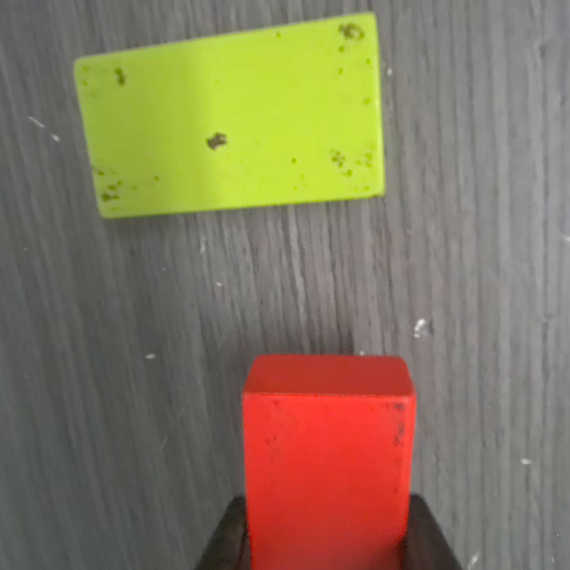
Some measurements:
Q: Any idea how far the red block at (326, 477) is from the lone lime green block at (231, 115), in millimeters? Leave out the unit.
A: 64
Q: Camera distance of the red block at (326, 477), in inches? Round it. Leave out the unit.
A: 3
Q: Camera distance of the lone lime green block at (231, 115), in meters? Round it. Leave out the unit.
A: 0.08
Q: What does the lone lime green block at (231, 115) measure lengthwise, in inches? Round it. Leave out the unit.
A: 2
